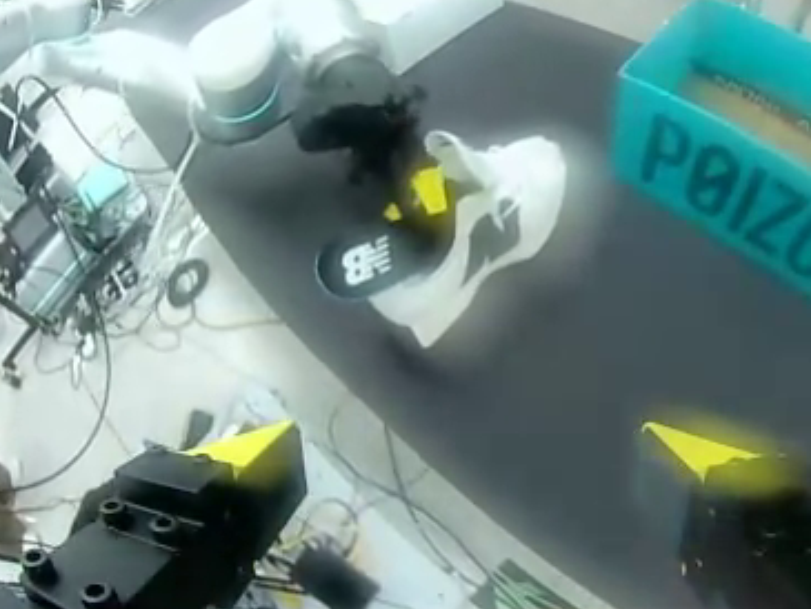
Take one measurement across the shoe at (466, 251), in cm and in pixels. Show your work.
True size ≈ 22.6 cm
Opposite edges: (434, 343), (503, 146)
Size in the image = √((503 − 434)² + (343 − 146)²) = 209 px
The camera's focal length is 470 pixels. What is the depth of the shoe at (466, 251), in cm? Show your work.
Depth = focal length × true size ÷ size in the image = 470 × 22.6 ÷ 209 = 50.8 cm
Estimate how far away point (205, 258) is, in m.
1.58
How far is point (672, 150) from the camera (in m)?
0.47
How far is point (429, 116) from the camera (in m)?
0.67
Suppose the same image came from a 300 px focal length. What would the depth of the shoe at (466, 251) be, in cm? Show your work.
Depth = focal length × true size ÷ size in the image = 300 × 22.6 ÷ 209 = 32.4 cm
